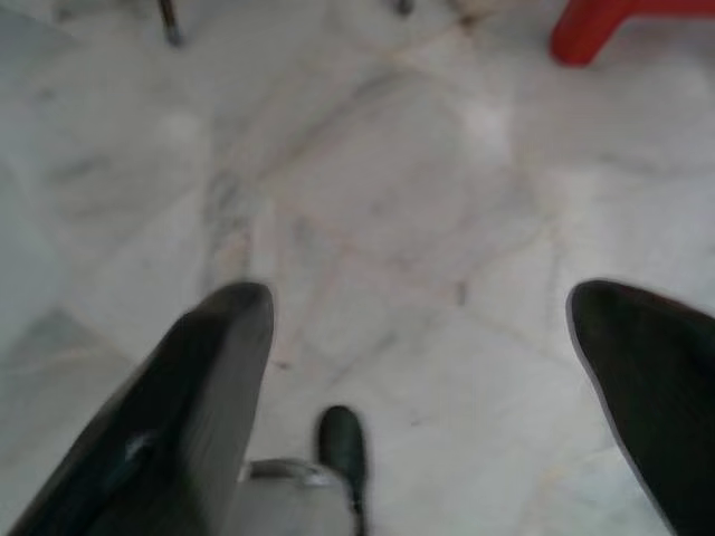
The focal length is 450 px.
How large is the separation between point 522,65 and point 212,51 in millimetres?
560

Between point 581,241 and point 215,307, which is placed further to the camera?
point 581,241

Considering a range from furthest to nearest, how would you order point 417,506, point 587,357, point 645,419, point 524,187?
point 524,187 > point 417,506 > point 587,357 > point 645,419

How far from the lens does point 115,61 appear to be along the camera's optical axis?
0.841m

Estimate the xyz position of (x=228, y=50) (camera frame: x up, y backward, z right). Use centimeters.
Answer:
(37.9, -83.0, -23.0)

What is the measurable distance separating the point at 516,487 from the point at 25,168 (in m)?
0.968

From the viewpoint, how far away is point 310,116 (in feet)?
2.553

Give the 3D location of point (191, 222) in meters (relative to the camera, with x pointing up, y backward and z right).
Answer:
(0.058, -0.734, -0.263)

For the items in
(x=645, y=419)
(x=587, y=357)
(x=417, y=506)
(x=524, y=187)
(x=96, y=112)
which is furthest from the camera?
(x=96, y=112)

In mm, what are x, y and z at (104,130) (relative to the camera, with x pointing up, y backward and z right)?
(234, -828, -455)

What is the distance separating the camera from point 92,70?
2.765 feet

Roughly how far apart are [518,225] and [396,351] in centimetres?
25.6

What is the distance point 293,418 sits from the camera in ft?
2.077

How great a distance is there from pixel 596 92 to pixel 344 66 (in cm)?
45.7

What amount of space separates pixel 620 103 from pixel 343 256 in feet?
1.945

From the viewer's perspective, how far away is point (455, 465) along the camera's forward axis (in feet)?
1.953

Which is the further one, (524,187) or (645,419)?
(524,187)

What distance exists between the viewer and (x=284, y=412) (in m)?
0.635

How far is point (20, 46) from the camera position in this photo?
0.857 metres

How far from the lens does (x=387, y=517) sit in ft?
1.943

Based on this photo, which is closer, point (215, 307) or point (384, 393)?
point (215, 307)

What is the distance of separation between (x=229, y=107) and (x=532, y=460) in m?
0.726

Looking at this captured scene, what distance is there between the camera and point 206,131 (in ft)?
2.604
